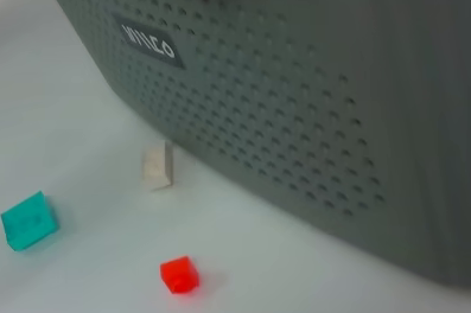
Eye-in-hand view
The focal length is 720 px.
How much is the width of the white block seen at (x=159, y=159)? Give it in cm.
1.9 cm
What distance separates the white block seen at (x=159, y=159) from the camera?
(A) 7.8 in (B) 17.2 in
(B) 17.2 in
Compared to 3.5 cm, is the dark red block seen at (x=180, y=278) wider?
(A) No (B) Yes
(A) No
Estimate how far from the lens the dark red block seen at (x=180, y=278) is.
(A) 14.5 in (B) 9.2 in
(A) 14.5 in
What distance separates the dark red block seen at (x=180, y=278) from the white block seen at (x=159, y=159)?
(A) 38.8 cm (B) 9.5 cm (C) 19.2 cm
(B) 9.5 cm
